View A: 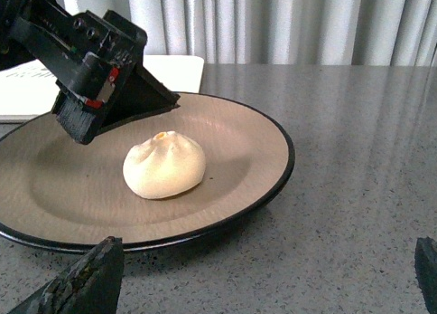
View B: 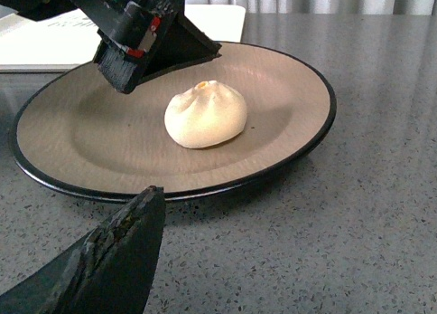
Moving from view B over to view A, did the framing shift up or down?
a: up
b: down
a: up
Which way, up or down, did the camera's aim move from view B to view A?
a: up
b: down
a: up
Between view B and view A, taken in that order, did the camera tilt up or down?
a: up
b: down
a: up
